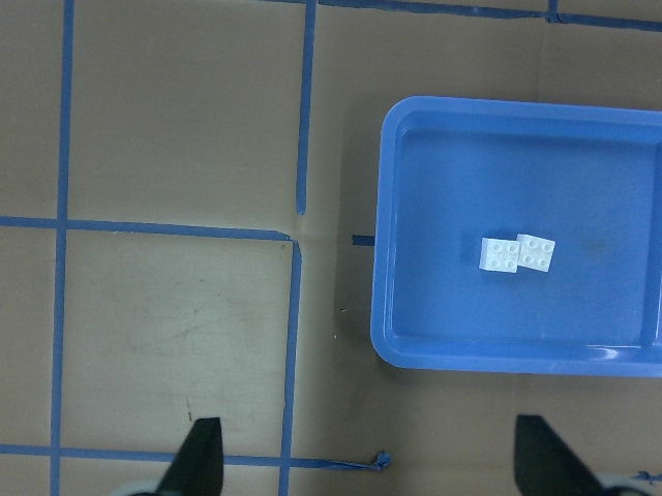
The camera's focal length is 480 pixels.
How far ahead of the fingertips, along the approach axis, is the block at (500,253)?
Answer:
About 0.327 metres.
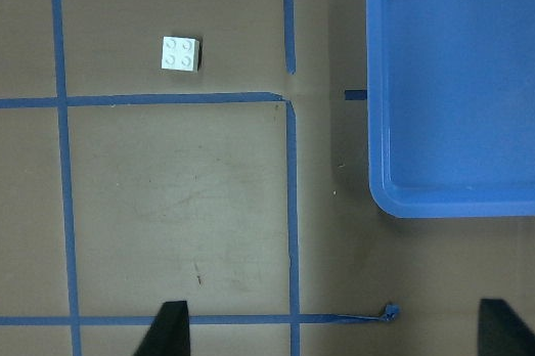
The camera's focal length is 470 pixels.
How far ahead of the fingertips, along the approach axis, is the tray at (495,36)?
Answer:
About 0.339 metres.
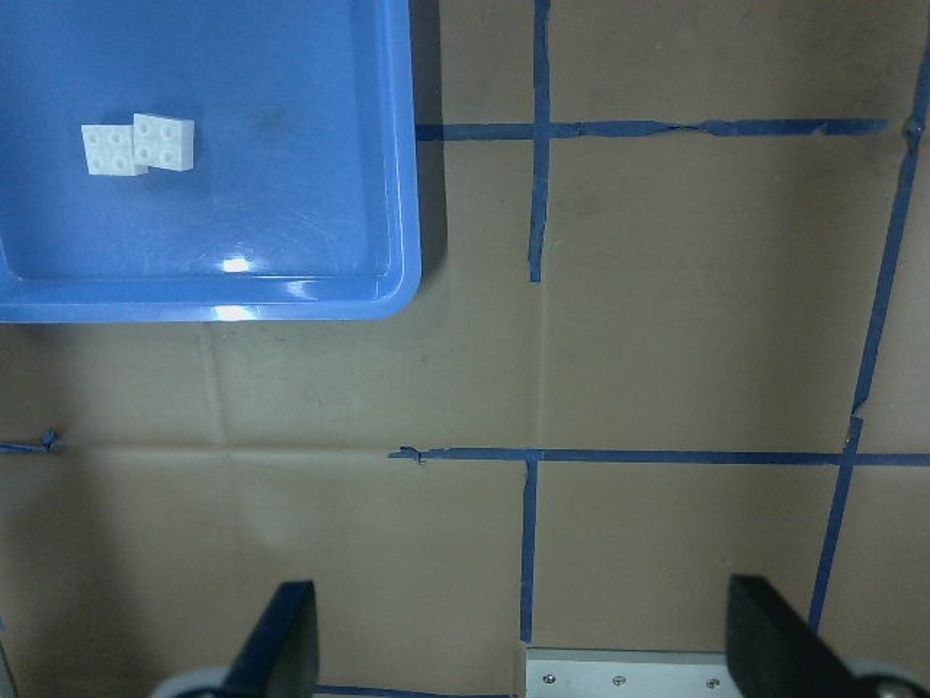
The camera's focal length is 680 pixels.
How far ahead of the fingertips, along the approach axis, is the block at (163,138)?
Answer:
About 0.299 metres.
